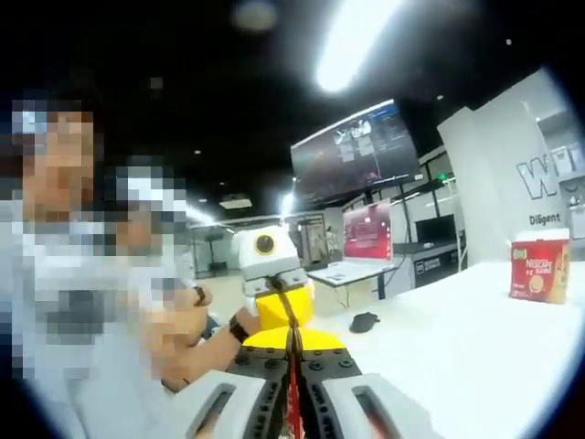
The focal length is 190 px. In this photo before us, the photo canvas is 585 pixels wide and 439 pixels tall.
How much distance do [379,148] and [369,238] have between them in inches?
14.43

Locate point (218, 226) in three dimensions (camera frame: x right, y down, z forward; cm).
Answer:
(-184.7, -24.3, 444.9)

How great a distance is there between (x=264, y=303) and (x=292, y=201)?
4.572 m

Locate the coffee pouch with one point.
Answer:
(293, 402)

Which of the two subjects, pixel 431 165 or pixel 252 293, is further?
pixel 431 165

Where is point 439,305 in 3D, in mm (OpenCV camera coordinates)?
(456, 218, 452)

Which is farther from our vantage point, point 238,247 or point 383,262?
point 383,262

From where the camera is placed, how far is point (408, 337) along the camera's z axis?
346 mm

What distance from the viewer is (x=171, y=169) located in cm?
279.2

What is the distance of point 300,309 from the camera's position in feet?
0.495

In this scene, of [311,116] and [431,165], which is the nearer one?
[311,116]

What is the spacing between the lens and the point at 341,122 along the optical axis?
73.4 centimetres

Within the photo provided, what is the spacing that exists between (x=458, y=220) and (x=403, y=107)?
64.97 inches

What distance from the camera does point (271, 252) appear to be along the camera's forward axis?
0.249 metres

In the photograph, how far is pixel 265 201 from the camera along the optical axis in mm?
4591

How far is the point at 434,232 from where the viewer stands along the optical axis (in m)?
2.677

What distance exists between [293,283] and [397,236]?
15.240 feet

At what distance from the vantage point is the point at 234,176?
3.606 m
